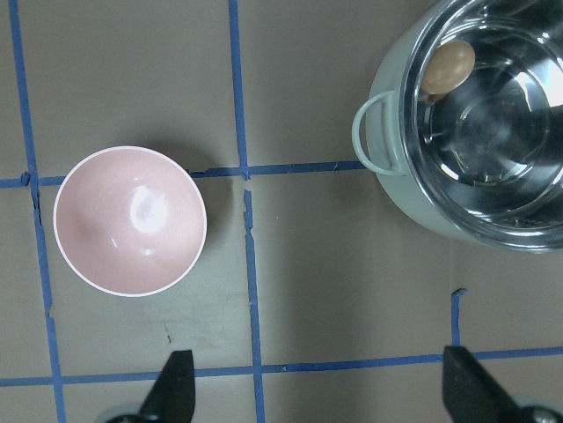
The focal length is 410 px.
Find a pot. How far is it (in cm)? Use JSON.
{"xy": [468, 160], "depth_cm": 42.9}
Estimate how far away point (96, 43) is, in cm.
44.7
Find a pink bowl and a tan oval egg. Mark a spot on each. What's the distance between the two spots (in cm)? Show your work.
Pink bowl: pixel (129, 220), depth ~ 45.8 cm
Tan oval egg: pixel (452, 61), depth ~ 38.7 cm
Difference in the image plane ~ 36.6 cm
Depth difference = 45.8 - 38.7 = 7.1 cm
Distance = sqrt(difference in the image plane**2 + depth difference**2) = sqrt(36.6**2 + 7.1**2) = 37.3 cm
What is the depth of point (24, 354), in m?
0.482
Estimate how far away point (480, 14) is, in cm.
37.0
